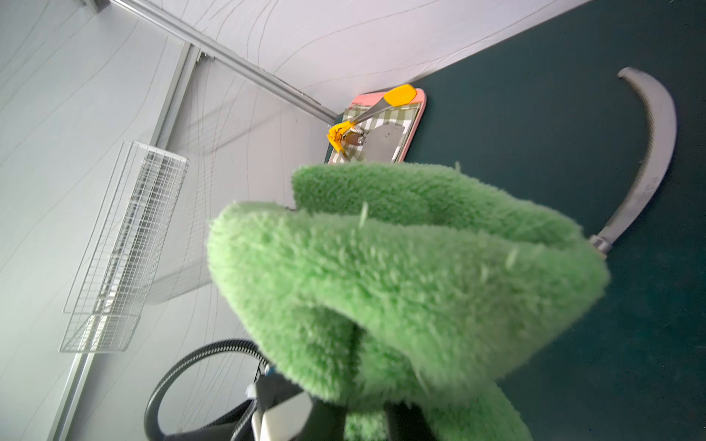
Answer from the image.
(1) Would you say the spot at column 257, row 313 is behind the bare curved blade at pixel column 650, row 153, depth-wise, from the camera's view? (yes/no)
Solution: No.
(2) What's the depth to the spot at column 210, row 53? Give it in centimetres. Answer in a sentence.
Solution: Relative to the camera, the spot at column 210, row 53 sits at a depth of 60.4 cm.
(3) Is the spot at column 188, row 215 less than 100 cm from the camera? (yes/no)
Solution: Yes.
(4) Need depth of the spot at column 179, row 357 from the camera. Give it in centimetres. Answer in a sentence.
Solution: From the viewpoint of this photo, the spot at column 179, row 357 is 64.4 cm away.
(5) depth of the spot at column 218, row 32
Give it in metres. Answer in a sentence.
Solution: The range from the camera to the spot at column 218, row 32 is 0.563 m.
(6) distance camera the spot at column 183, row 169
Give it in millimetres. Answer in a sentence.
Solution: The spot at column 183, row 169 sits 604 mm from the camera.
